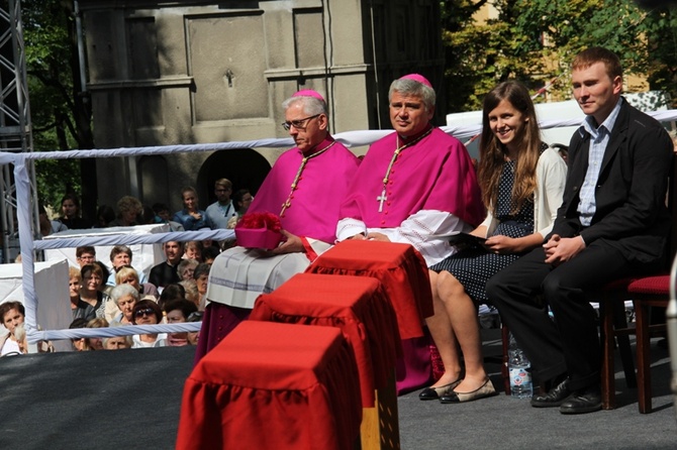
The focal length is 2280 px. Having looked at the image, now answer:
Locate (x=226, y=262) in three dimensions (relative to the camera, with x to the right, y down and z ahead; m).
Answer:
(-0.53, 0.18, 10.81)

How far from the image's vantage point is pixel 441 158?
10826 millimetres

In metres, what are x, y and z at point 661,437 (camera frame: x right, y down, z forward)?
(1.20, 0.79, 8.52)

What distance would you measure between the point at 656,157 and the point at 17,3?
18314mm

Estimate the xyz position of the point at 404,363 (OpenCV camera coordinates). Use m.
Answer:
(0.30, 0.63, 10.36)

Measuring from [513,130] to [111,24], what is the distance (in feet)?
115

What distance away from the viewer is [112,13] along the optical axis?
44811 mm

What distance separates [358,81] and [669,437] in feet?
119

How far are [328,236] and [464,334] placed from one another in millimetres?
1402

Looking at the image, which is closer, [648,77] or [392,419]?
[392,419]

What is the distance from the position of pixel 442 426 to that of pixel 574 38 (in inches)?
1310

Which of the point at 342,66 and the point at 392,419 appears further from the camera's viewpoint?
the point at 342,66

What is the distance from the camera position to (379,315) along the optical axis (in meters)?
6.55

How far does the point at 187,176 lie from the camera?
4627 centimetres

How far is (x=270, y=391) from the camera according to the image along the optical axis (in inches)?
195

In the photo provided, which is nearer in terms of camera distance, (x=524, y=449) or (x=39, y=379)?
(x=524, y=449)

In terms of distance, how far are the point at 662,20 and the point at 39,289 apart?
770 inches

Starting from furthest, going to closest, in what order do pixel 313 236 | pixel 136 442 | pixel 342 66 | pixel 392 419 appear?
pixel 342 66 > pixel 313 236 > pixel 136 442 > pixel 392 419

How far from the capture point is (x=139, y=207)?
26865mm

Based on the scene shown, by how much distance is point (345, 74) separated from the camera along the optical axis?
44704 millimetres

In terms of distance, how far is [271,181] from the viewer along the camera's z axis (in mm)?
11930

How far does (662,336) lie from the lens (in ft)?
36.1

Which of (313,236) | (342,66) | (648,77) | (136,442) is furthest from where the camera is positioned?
(342,66)
